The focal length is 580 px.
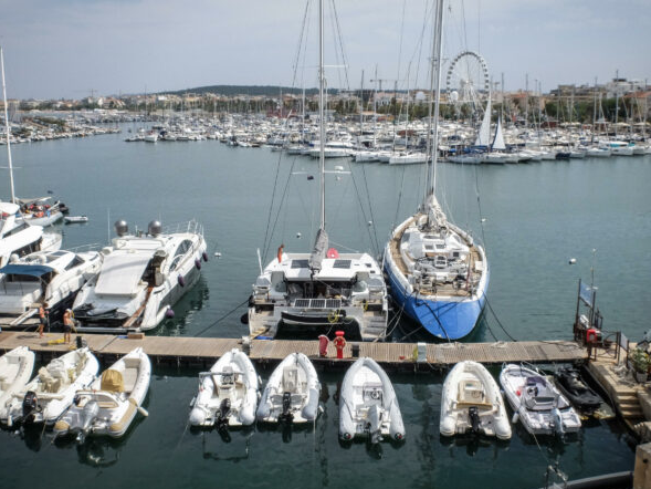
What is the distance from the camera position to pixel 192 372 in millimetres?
19387

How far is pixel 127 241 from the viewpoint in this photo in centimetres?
2562

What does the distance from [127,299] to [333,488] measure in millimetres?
12191

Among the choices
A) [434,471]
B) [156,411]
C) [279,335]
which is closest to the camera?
[434,471]

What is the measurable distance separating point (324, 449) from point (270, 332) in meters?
6.27

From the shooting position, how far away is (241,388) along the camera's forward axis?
16.9 m

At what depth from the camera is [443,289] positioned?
22725 millimetres

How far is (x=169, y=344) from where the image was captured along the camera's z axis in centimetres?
2023

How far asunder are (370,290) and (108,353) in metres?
9.45

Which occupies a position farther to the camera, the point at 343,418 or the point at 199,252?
the point at 199,252

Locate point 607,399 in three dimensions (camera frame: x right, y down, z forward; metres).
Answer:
(8.15, 4.49, 17.03)

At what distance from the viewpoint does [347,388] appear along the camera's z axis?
16.5m

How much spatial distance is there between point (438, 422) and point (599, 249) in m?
25.0

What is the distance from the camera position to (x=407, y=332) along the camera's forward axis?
2273 centimetres

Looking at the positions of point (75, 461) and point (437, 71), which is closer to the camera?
point (75, 461)

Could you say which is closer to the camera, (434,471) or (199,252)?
(434,471)

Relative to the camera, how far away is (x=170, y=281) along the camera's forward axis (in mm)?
25182

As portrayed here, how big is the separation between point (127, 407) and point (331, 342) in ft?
22.4

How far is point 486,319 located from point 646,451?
1925 cm

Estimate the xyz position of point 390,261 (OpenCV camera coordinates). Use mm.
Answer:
(2903, 762, 26029)

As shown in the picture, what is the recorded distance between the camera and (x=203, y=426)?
15.9 metres

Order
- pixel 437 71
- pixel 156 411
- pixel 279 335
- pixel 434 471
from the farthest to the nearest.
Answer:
pixel 437 71, pixel 279 335, pixel 156 411, pixel 434 471

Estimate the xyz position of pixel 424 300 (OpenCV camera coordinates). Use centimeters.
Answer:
(364, 204, 2143)
